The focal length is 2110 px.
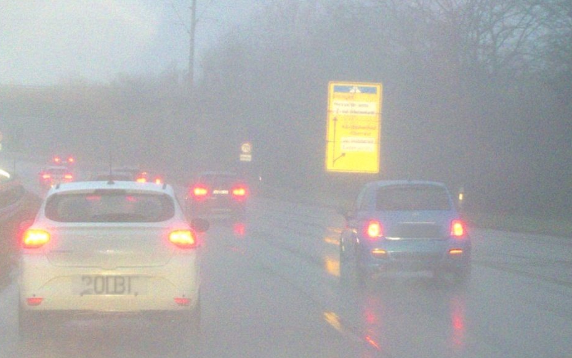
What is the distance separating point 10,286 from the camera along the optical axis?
1854 centimetres

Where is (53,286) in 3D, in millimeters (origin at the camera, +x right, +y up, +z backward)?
(-2046, -942, -18551)

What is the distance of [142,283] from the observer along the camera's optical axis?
1854 cm

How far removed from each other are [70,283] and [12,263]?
1.76 feet

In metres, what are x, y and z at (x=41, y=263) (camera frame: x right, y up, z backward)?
(-2.16, -0.74, -18.59)

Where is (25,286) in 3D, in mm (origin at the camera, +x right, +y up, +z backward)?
(-2303, -943, -18582)

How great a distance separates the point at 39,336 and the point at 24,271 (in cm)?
59

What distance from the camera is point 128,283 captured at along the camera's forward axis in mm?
18506

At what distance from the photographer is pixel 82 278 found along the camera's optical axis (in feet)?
60.9

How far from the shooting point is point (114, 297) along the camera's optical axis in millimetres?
18542

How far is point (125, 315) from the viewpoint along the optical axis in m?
18.5

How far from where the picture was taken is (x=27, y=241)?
727 inches

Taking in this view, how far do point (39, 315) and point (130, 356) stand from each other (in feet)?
2.88

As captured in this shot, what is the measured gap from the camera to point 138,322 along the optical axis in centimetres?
1860

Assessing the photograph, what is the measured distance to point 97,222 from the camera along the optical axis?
731 inches

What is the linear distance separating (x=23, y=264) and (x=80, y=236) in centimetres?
56

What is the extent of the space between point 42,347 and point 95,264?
0.86 metres

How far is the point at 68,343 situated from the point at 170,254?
1194 mm
